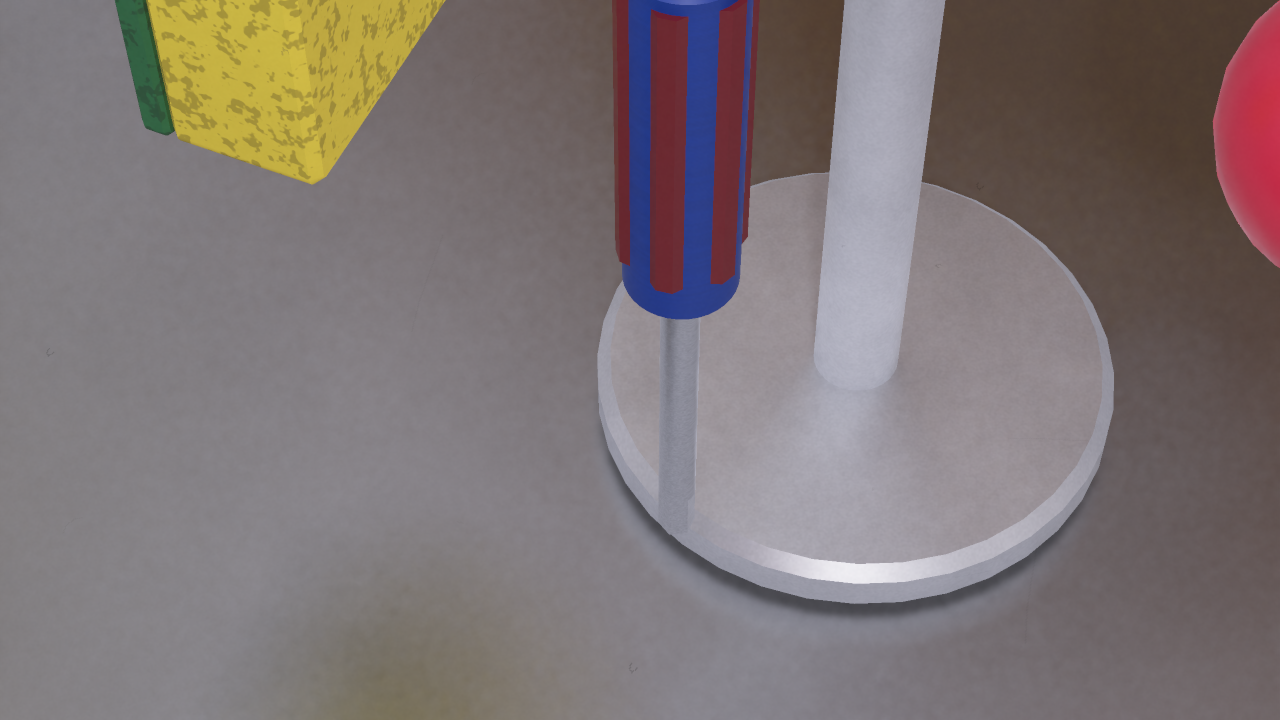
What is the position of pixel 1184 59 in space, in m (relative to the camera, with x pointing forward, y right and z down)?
(0.645, 0.139, -0.077)

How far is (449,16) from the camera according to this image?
2.149 ft

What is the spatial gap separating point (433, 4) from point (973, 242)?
6.43 inches

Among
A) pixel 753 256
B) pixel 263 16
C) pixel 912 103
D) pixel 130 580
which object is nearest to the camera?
pixel 263 16

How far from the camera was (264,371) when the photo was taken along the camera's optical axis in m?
0.58

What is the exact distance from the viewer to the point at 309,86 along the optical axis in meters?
0.44

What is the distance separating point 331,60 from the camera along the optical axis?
447 millimetres

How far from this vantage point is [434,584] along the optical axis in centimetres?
55.0

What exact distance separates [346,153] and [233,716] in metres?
0.16

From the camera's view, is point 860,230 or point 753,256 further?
point 753,256

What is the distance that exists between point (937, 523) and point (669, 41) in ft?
0.79

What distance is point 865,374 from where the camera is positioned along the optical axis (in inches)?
22.03

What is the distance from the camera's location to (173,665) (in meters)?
0.54

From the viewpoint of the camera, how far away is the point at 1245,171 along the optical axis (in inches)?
16.11

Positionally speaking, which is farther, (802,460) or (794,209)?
(794,209)

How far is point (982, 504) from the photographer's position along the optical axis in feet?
1.79

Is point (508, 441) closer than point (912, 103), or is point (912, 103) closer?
point (912, 103)

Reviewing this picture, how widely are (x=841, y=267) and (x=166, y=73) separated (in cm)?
15.4

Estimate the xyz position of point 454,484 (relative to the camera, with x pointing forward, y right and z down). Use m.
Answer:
(0.566, -0.041, 0.028)

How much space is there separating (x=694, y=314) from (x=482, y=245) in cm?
24.5

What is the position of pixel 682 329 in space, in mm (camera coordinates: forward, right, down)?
(380, 6, -5)

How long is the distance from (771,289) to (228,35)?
0.18 m

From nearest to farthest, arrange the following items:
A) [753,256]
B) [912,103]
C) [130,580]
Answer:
[912,103], [130,580], [753,256]
